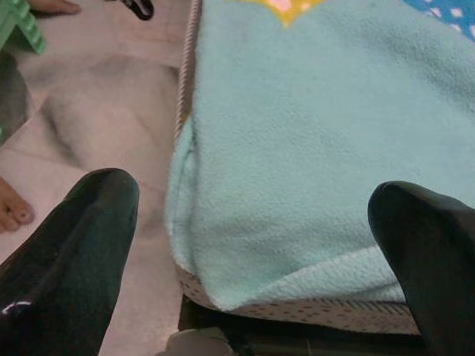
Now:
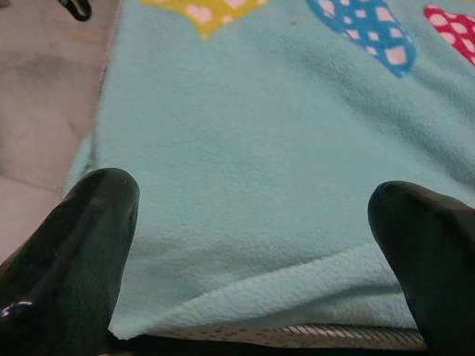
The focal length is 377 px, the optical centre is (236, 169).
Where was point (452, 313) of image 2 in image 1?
on the gripper
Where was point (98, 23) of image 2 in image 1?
[160, 21]
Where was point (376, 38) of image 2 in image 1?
[460, 14]
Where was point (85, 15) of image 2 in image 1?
[148, 14]
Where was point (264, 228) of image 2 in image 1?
[359, 207]
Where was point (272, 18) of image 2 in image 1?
[350, 2]
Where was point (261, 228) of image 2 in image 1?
[356, 207]
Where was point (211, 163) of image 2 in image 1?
[303, 146]
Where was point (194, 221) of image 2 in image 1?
[291, 201]
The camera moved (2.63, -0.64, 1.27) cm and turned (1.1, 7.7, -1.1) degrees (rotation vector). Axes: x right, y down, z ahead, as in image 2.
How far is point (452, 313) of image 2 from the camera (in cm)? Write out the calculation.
Match in image 1: it moves with the camera, so can't triangulate
Depth ~ 7.0 cm
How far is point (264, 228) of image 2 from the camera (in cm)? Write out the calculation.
Match in image 1: (359, 207)
Lens distortion: small
Without the rotation = (359, 207) rotated by (-1.1, -7.7, 1.1) degrees = (304, 215)
Shift in x = 304 - 264 = 40 px
Pixels from centre = 304 - 236 = 68 px
Depth = (focal length * move right - pixels from centre * move ahead) / shift = (377 * 2.63 - 68 * 1.27) / 40 = (991.51 - 86.36) / 40 = 905.15 / 40 = 22.6 cm
